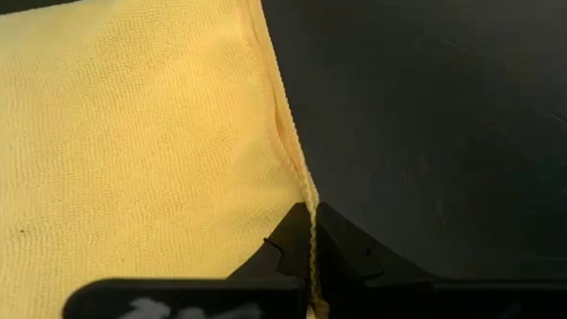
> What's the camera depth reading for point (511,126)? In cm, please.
about 15.2 centimetres
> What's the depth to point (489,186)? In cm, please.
about 14.3 centimetres
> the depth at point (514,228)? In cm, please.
about 13.5 centimetres
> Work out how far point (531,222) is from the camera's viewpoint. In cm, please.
about 13.5 centimetres
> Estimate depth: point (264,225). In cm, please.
about 13.2 centimetres
